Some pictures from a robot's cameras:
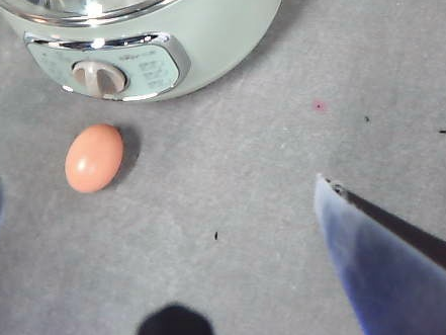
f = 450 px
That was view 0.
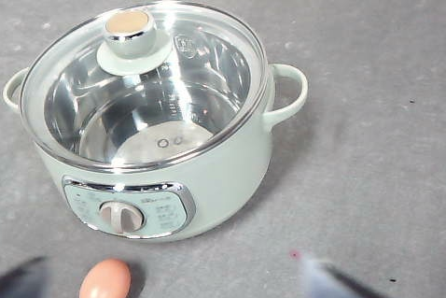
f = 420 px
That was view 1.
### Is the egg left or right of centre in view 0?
left

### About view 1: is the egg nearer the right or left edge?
left

